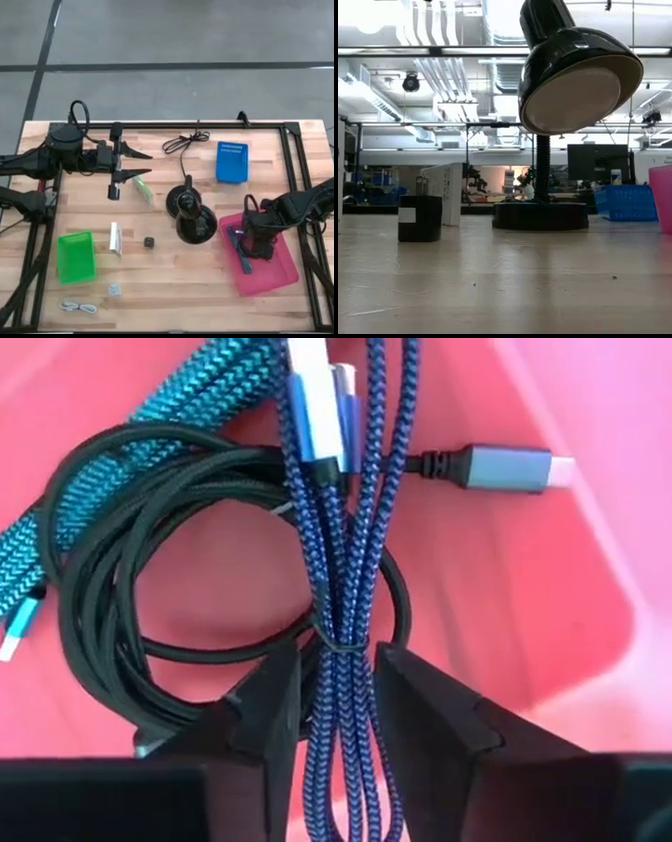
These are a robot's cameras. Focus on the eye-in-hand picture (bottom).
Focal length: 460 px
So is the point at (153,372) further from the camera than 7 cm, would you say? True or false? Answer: true
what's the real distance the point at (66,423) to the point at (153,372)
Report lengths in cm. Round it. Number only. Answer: 3
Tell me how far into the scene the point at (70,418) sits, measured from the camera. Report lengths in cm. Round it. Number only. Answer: 13
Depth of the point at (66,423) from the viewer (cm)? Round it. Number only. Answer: 13
